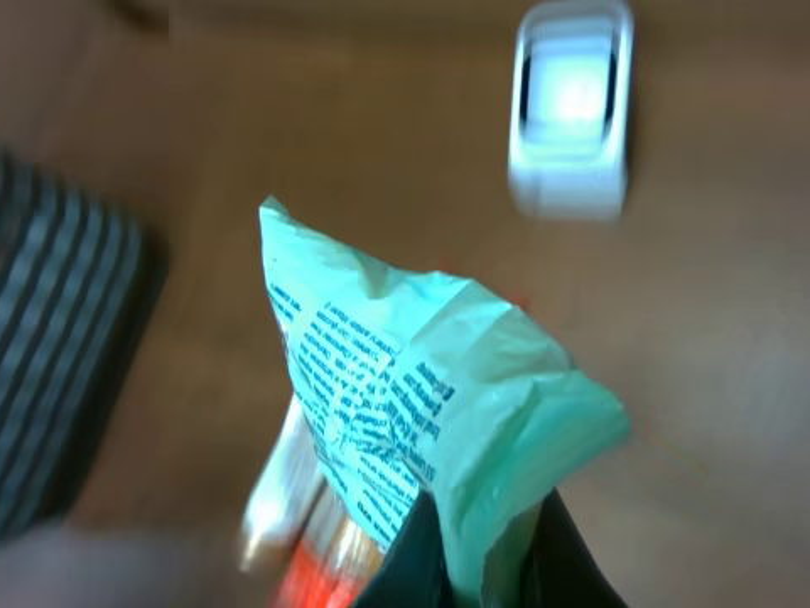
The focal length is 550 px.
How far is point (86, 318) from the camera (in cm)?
54.1
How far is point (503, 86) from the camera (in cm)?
52.0
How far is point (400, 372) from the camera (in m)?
0.10
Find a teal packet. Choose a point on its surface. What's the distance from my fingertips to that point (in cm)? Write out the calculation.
Where the fingertips would meet: pixel (486, 502), depth ≈ 9.5 cm
Teal packet: pixel (453, 406), depth ≈ 8.6 cm
Forward = object depth − fingertip depth = 8.6 − 9.5 = -0.9 cm
Right of the fingertips ≈ -0.5 cm
Down from the fingertips ≈ -1.8 cm
Total distance = √(forward² + right² + down²) = √((-0.9)² + (-0.5)² + (-1.8)²) = 2.1 cm
